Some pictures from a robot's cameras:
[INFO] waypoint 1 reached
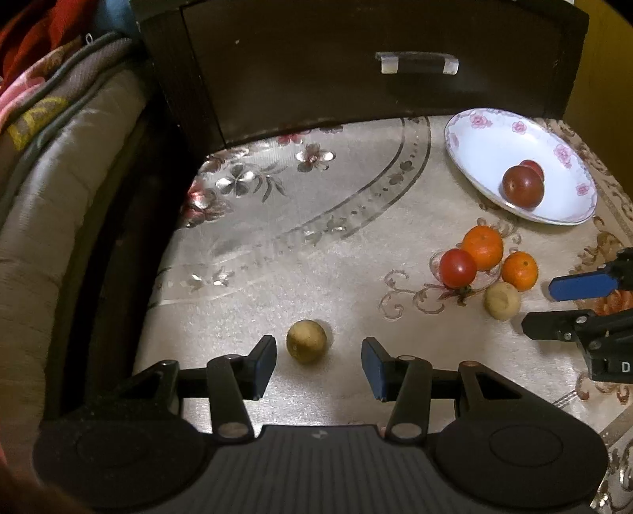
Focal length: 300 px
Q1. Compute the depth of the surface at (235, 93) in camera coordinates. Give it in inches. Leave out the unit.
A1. 10.2

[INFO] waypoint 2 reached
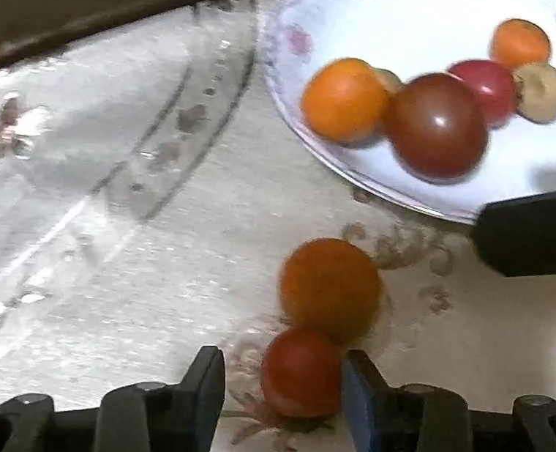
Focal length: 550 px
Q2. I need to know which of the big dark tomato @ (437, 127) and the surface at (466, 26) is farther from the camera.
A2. surface at (466, 26)

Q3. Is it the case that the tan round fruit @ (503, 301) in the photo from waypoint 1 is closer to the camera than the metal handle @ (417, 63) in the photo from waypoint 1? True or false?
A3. true

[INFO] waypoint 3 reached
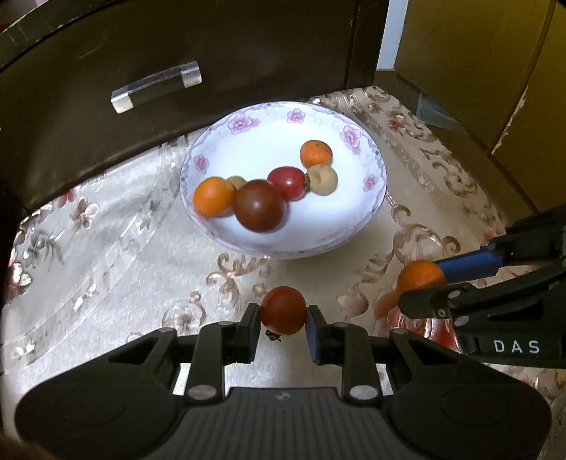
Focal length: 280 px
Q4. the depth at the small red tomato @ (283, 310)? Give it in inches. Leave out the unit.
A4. 5.4

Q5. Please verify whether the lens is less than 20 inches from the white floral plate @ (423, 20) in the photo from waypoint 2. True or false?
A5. true

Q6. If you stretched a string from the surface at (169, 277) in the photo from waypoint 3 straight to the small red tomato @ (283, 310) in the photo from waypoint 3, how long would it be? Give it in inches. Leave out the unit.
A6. 4.9

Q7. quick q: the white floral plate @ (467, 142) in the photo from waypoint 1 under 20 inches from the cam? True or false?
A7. true

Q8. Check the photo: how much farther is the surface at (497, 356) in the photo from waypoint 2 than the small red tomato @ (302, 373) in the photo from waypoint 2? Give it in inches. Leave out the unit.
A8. 1.3

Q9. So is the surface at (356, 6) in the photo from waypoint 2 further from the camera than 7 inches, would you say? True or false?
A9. true

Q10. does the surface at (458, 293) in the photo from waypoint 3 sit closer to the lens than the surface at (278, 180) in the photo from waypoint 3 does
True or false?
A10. true

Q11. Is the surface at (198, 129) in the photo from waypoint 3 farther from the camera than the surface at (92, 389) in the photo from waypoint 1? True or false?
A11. true

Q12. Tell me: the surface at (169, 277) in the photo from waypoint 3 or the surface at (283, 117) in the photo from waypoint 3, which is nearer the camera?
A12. surface at (169, 277) in the photo from waypoint 3

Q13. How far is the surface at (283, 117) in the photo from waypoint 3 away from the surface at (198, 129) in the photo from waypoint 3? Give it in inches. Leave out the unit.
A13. 3.9

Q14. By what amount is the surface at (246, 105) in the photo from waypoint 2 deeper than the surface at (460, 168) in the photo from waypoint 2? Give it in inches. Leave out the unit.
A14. 2.3

